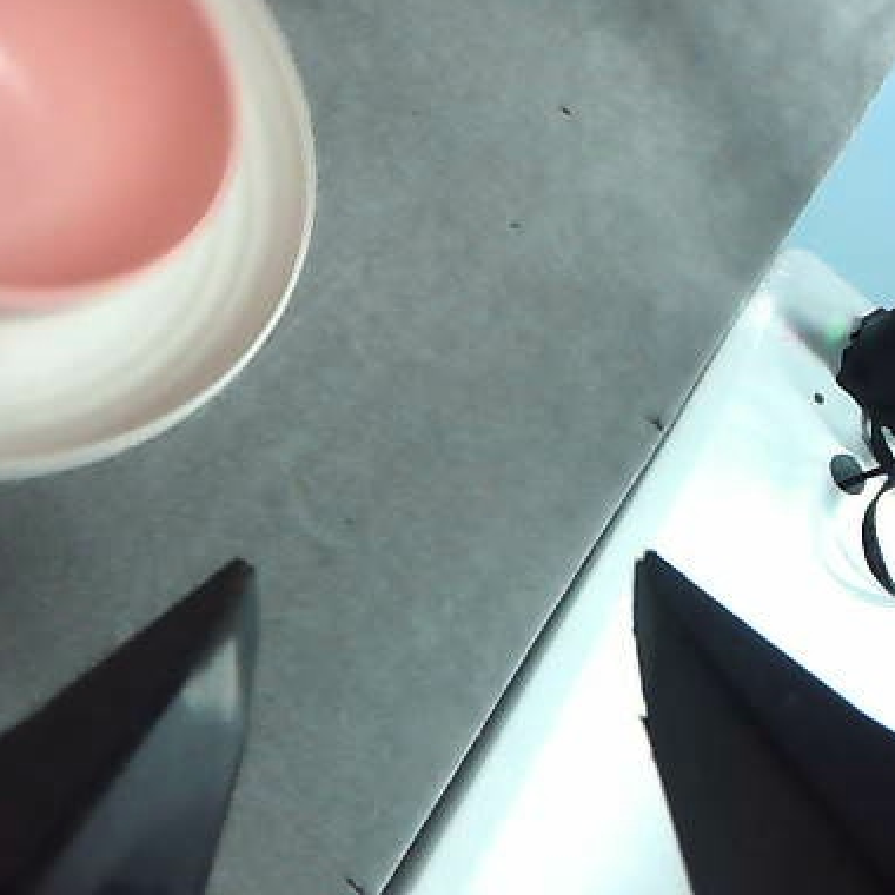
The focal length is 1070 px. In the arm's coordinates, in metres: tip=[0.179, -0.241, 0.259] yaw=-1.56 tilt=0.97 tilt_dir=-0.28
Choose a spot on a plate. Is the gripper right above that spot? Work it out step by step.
Plate: pixel (184, 366)
Spot straight below the gripper: (138, 837)
Gap right in the image ≈ -0.017 m, ignoring height (the point only appears right of the landing spot because of the viewpoint)
Gap up in the image ≈ 0.106 m
Image right, in the arm's axes = (cos(yaw), sin(yaw)) = (cos(-1.56), sin(-1.56)) = (0.011, -1.000)
Image up, in the arm's axes = (-sin(yaw), cos(yaw)) = (1.000, 0.011)
Move = gap right × image right + gap up × image up = -0.017 × (0.011, -1.000) + 0.106 × (1.000, 0.011) = (0.106, 0.018) m
New position = tip + move = (0.179, -0.241) + (0.106, 0.018) = (0.285, -0.223) m
Distance to move = √(0.106² + 0.018²) = 0.108 m
Lined up (within 0.02 m)? 0.108 ≥ 0.02, so no
